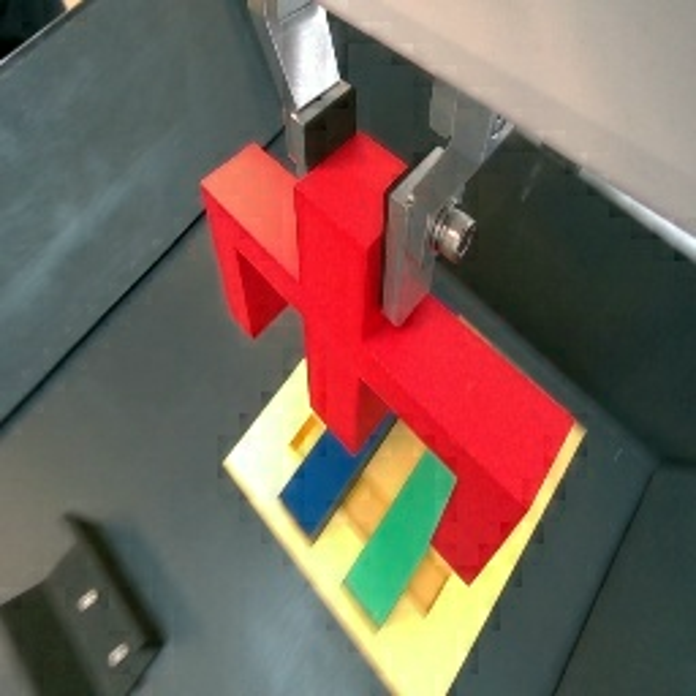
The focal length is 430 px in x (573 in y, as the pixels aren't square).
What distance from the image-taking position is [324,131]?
0.443 feet

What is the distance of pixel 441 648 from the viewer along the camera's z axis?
326 millimetres

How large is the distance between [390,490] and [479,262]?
0.714 ft

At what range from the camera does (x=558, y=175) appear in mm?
353

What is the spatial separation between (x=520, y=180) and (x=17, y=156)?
0.515 metres

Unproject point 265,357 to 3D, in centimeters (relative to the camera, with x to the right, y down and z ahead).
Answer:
(-8.4, 0.9, 47.7)

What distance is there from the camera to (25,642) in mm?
365

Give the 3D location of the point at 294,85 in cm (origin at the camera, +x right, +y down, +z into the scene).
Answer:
(-1.4, -5.9, 12.6)

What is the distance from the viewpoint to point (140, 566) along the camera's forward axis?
0.409 meters

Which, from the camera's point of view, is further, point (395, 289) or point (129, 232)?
point (129, 232)

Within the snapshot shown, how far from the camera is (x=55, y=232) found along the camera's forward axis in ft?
1.541

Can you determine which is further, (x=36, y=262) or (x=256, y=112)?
(x=256, y=112)

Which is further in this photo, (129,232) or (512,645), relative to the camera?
(129,232)

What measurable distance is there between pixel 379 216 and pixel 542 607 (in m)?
0.368

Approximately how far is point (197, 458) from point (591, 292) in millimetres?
401

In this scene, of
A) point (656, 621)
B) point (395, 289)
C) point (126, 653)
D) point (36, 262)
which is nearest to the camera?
point (395, 289)

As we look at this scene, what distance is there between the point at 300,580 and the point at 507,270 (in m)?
0.312

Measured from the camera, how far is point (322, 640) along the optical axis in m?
0.381

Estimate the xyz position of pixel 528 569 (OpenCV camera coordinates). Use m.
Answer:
(0.175, 0.155, 0.391)

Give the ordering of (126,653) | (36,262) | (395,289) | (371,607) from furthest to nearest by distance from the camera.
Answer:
(36,262)
(126,653)
(371,607)
(395,289)

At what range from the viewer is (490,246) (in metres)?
0.442

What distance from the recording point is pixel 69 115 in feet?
1.536

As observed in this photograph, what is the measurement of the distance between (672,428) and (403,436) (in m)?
0.250
